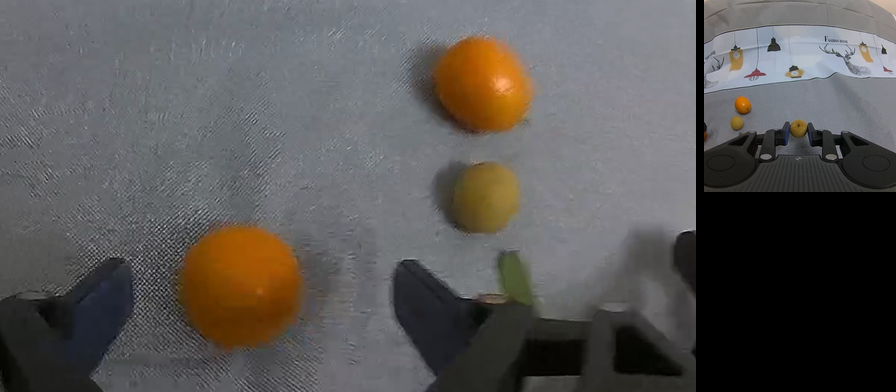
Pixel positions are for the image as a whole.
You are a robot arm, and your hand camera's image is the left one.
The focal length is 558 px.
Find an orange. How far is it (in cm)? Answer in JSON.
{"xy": [239, 284], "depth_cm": 15.3}
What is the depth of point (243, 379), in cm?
16.7
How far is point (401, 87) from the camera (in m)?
0.224
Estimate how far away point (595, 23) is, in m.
0.263
